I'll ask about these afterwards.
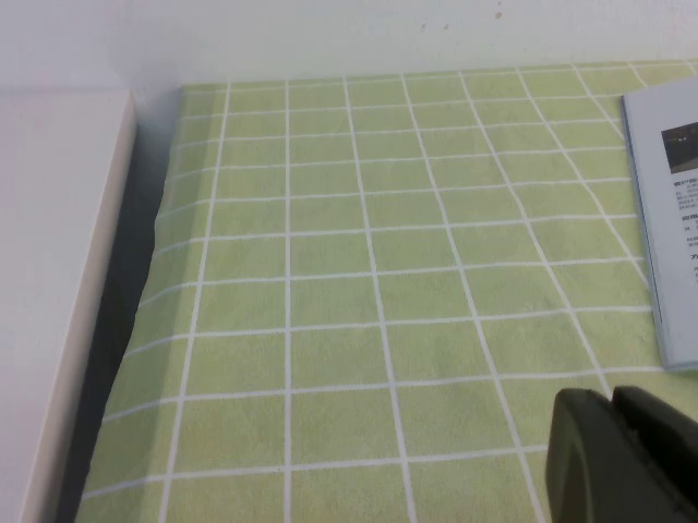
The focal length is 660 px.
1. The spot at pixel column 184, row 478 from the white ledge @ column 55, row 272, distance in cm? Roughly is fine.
17
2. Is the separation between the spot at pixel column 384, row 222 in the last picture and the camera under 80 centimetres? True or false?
True
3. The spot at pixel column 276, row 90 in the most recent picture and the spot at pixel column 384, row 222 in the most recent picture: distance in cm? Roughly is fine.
21
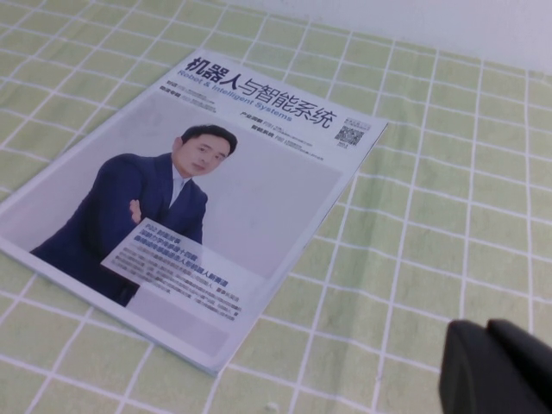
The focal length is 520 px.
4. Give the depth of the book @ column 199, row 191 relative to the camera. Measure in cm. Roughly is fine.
42
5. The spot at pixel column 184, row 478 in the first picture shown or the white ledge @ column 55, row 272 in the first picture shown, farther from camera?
white ledge @ column 55, row 272 in the first picture shown
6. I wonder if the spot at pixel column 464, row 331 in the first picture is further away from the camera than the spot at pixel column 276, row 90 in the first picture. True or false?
False
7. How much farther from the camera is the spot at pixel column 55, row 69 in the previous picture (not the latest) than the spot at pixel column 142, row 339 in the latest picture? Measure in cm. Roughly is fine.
23
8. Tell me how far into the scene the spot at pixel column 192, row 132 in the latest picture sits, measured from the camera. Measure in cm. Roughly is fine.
46
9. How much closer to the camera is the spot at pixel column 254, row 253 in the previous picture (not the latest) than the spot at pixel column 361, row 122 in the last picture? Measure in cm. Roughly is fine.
9
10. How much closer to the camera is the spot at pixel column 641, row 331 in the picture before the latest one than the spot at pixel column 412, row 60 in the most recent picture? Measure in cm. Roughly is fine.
21
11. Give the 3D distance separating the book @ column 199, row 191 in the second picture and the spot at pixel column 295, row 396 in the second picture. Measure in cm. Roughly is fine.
18
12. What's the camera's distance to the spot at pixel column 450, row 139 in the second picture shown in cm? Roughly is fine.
48
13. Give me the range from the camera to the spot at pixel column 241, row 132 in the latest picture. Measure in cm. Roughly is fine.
46
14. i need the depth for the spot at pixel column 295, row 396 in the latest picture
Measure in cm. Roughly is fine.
32
